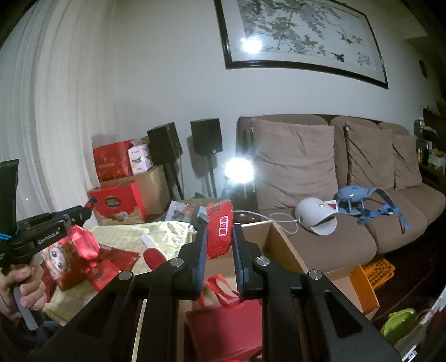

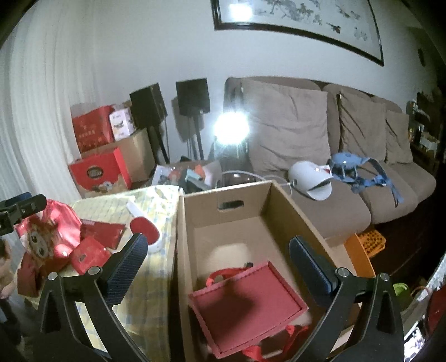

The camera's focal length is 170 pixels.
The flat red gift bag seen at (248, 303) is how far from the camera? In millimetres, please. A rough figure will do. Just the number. 170
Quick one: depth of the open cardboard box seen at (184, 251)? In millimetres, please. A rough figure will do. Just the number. 260
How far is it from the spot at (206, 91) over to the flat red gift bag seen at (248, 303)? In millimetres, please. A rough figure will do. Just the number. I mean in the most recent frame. 1010
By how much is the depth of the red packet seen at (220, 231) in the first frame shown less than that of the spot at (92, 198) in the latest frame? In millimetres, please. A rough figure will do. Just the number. 366
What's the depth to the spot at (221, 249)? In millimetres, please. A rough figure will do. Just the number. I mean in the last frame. 383
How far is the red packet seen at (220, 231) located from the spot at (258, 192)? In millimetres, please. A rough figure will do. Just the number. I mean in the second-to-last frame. 808
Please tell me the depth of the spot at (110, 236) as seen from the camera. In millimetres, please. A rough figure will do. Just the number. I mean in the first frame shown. 497
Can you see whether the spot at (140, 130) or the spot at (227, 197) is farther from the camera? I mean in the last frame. spot at (140, 130)
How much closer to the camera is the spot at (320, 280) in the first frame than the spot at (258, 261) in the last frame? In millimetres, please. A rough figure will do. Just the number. 283
